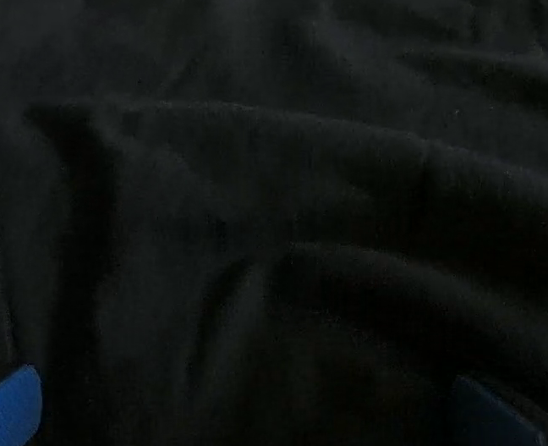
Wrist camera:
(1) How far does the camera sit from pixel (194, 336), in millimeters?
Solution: about 145 millimeters
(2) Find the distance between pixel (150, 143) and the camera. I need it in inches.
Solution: about 6.3 inches
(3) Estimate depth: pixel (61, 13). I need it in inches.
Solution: about 7.4 inches
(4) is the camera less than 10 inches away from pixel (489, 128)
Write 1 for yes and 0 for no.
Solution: 1
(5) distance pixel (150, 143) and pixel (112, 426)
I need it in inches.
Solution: about 2.8 inches
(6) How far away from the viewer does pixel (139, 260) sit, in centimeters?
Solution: about 14.9 centimeters
